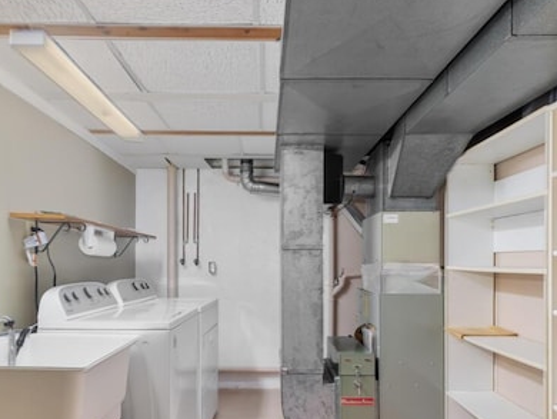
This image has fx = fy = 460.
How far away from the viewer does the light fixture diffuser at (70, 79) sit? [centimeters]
205.1 centimeters

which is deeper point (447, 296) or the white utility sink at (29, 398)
point (447, 296)

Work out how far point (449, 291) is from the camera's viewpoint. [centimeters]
254.6 centimeters

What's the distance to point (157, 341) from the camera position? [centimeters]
211.3 centimeters

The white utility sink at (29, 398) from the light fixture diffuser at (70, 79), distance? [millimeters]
1366 millimeters

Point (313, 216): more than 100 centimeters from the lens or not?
yes

